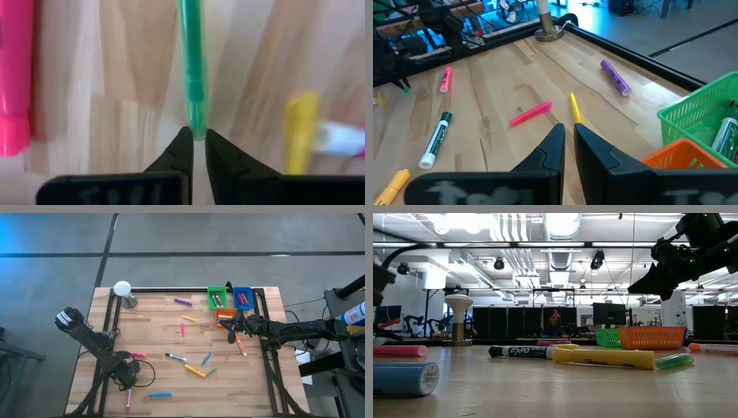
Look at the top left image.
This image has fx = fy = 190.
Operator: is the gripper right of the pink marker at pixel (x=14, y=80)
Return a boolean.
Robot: True
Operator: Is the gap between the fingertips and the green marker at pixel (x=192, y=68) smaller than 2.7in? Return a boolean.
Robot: True
